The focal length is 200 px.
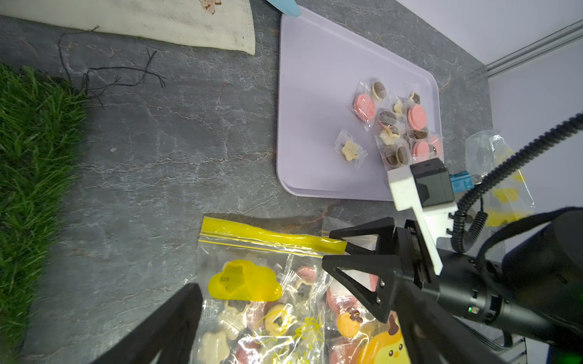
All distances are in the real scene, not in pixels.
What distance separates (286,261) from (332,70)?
0.286 m

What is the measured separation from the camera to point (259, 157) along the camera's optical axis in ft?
0.877

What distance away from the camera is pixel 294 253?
247 mm

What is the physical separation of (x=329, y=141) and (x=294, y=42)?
149mm

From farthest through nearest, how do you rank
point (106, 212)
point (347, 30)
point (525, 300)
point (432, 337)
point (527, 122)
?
point (527, 122)
point (347, 30)
point (106, 212)
point (525, 300)
point (432, 337)

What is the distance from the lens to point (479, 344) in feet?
0.211

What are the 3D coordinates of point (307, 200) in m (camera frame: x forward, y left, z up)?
(0.294, -0.019, -0.029)

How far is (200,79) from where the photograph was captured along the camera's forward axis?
9.67 inches

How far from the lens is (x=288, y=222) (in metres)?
0.277

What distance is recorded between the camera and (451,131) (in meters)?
0.494

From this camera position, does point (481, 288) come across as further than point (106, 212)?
No

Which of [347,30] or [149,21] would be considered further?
[347,30]

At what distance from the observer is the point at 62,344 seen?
17.3 cm

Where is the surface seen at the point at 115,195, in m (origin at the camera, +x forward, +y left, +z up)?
(0.199, 0.174, -0.014)

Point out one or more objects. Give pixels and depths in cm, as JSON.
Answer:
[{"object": "strip", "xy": [274, 238], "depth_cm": 24.5}]

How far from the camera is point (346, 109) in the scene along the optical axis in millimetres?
344

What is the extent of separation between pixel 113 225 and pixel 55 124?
0.091 m

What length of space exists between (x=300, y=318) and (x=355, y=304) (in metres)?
0.078
